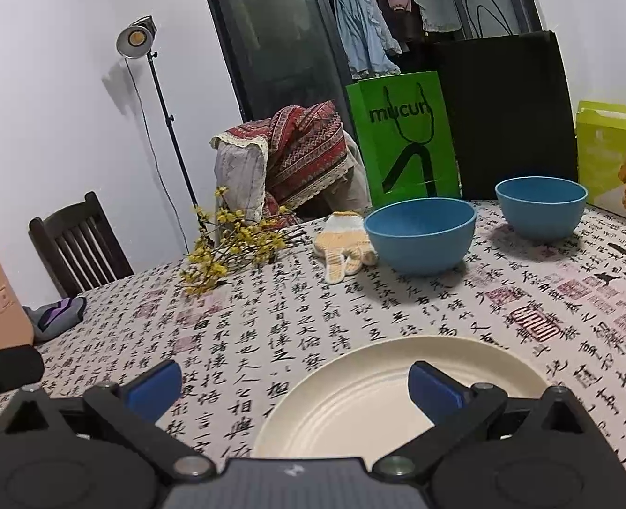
Operator: Let me check the distance from the black bag @ (506, 107) to the surface at (165, 261).
Robot: ~173.2 centimetres.
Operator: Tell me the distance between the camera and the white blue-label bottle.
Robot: Not in view.
Operator: depth of the surface at (34, 302)
Robot: ~71.9 centimetres.
Operator: What's the depth to the surface at (68, 363)?
Robot: ~43.6 centimetres.
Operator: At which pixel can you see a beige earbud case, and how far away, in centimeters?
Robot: Not in the image.
